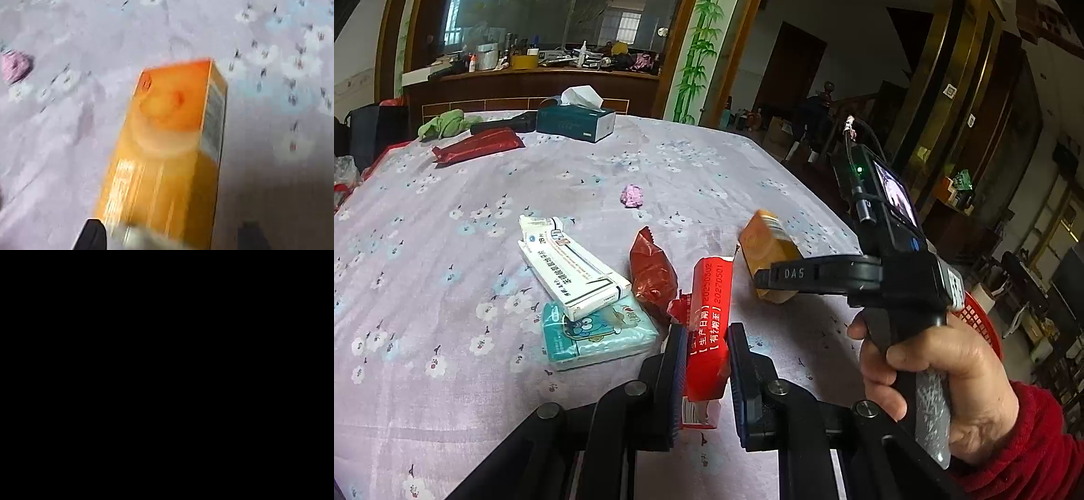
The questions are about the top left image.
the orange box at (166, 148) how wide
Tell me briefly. 0.054m
